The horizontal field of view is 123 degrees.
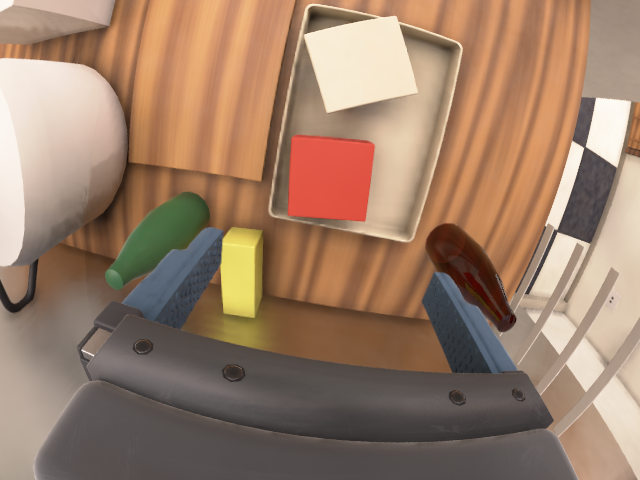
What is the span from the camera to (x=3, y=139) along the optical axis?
0.169 meters

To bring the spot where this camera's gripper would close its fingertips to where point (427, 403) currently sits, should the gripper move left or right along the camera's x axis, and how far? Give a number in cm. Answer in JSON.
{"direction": "right", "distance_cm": 1.9}

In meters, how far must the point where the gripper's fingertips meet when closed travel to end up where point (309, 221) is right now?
0.243

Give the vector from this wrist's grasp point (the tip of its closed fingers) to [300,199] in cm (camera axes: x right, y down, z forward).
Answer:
(-2.6, -6.0, 17.9)

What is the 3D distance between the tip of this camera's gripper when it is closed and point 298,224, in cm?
28.7

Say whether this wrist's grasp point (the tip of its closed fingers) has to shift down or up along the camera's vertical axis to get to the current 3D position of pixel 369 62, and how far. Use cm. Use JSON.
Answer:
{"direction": "up", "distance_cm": 19.5}

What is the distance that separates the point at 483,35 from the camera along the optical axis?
31.0 cm

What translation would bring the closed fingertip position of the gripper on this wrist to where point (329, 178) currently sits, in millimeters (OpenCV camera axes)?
(6, -82, 169)

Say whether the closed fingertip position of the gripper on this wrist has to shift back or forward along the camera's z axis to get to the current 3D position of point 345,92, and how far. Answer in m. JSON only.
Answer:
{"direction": "forward", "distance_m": 0.127}

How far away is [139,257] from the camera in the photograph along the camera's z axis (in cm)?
27.4

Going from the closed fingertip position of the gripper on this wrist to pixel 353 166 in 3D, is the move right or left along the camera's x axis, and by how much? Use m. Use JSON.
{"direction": "right", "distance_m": 0.032}

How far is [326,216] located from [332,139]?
8.7 centimetres

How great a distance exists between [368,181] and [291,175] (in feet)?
0.277

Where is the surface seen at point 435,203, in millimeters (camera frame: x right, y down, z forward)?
(170, -54, 416)

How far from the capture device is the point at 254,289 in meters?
0.412

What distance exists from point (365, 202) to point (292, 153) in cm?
9.7

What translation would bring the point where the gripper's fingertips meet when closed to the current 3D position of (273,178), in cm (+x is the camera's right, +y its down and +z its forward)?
(-6.3, -9.2, 21.6)

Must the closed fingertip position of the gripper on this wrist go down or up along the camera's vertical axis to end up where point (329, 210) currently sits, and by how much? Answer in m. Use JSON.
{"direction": "up", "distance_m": 0.048}

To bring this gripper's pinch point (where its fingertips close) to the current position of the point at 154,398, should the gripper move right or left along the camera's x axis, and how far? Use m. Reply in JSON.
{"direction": "left", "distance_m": 0.035}

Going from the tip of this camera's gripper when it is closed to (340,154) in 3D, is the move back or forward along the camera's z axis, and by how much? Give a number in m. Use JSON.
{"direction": "forward", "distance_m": 0.158}
